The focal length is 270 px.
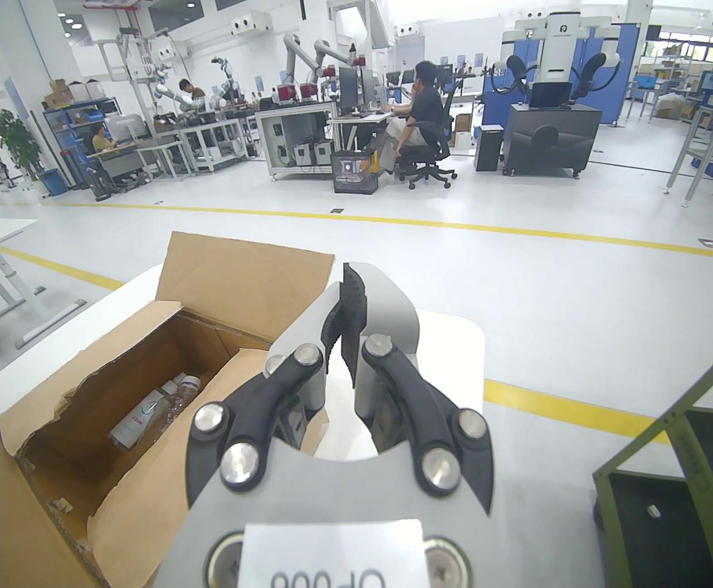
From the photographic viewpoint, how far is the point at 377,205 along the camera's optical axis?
267.6 centimetres

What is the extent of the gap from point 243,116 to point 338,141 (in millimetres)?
2634

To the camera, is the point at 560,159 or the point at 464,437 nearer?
the point at 464,437

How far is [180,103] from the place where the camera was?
14.325 ft

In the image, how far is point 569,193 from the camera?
2447mm

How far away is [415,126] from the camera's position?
2649mm

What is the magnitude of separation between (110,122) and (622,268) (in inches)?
258.17

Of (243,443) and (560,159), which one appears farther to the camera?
(560,159)

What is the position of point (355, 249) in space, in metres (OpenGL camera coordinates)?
(0.057, 0.276, -2.031)

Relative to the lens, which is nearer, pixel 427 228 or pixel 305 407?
pixel 305 407

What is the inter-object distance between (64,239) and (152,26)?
5179mm

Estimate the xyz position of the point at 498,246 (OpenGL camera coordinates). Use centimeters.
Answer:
(106.9, 28.0, -185.8)

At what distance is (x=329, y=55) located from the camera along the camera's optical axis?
3.54 metres

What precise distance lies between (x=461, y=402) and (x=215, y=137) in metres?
5.71

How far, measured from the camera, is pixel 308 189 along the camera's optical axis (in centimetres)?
330.9

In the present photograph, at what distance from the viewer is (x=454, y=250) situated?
1880 mm

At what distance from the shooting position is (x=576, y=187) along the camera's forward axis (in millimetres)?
2544
